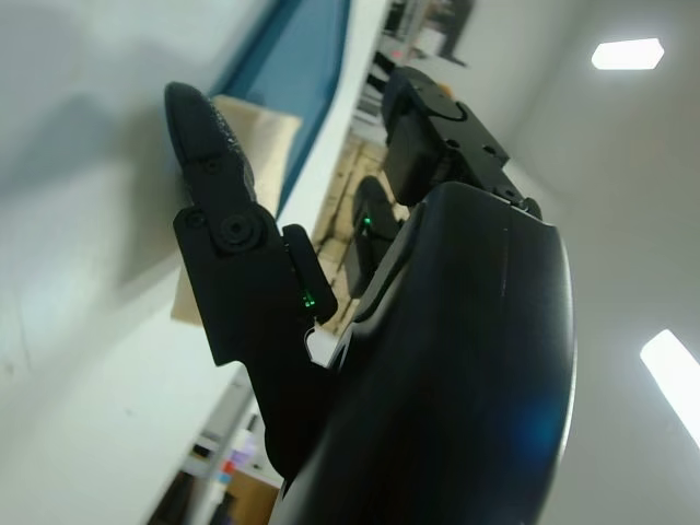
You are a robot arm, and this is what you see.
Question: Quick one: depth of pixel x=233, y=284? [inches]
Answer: 2.9 in

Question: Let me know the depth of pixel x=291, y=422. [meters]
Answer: 0.068 m

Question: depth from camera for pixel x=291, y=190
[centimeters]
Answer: 35.7 cm

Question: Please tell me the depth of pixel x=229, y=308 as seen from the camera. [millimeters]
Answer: 72 mm

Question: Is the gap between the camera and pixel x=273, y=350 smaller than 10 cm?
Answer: yes

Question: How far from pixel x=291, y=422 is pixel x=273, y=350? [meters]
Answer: 0.015 m

